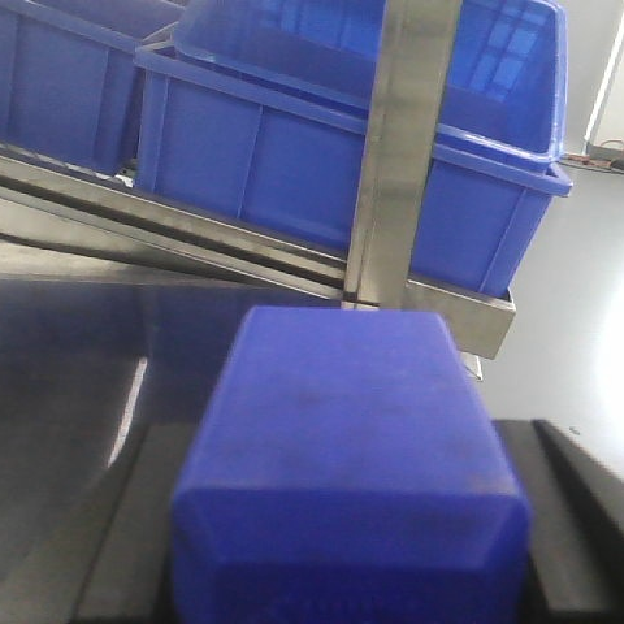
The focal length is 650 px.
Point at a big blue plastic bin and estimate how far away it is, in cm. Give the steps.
Pixel: (347, 488)
Opposite edges: (185, 466), (508, 466)
Size in the image = 508 - 185 = 323 px
Actual size ≈ 3.7 cm
Depth = focal length × actual size / size in the image = 650 × 3.7 / 323 = 7.4 cm
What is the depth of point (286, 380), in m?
0.096
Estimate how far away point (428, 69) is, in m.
0.574
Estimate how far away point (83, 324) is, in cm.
56.8
